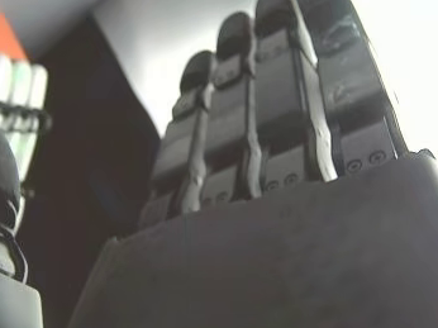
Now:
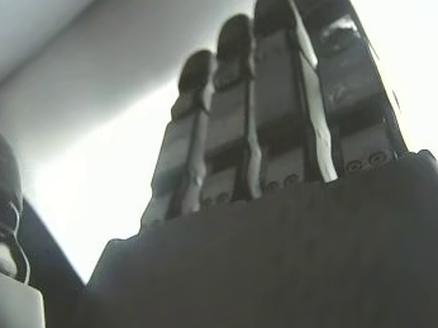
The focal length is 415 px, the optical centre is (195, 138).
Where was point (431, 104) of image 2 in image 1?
out of view
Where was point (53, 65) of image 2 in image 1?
out of view
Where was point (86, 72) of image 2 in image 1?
out of view
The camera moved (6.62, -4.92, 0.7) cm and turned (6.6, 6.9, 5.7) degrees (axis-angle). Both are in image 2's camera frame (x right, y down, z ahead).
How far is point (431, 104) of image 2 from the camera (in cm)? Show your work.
Match in image 1: out of view, so can't triangulate
Depth by eye ≈ 33.2 cm
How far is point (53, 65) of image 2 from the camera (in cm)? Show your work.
Match in image 1: out of view, so can't triangulate
Depth by eye ≈ 42.4 cm
